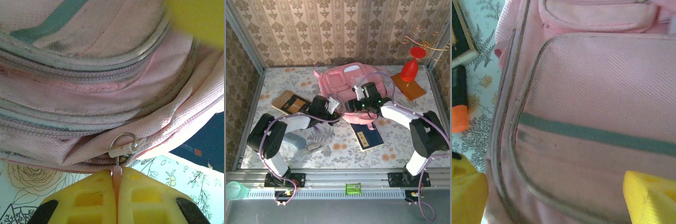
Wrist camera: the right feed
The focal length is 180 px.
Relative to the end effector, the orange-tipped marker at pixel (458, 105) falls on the left.
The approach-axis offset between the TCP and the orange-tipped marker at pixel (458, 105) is 6.3 inches.
